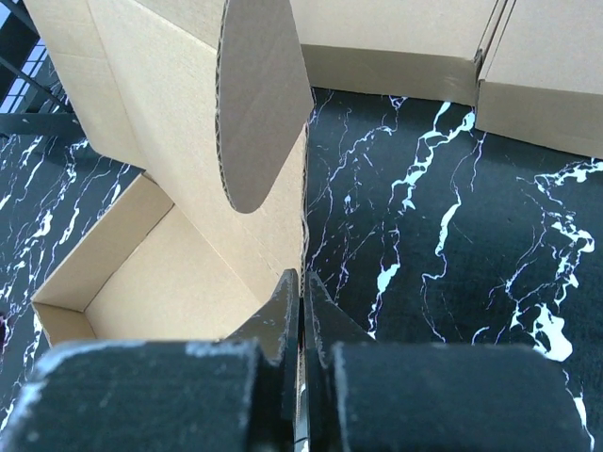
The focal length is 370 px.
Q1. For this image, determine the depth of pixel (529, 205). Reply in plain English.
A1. The estimated depth of pixel (529, 205) from the camera is 29.5 cm.

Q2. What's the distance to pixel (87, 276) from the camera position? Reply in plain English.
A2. From the look of it, pixel (87, 276) is 40.3 cm from the camera.

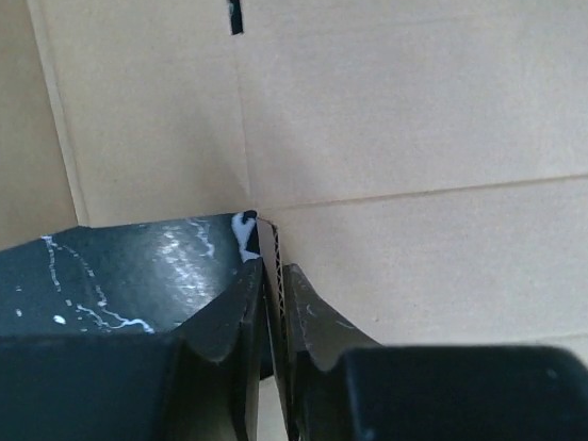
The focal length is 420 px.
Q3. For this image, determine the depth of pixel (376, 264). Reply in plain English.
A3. The estimated depth of pixel (376, 264) from the camera is 15.3 cm.

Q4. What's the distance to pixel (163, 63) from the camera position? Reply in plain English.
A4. From the look of it, pixel (163, 63) is 14.7 cm from the camera.

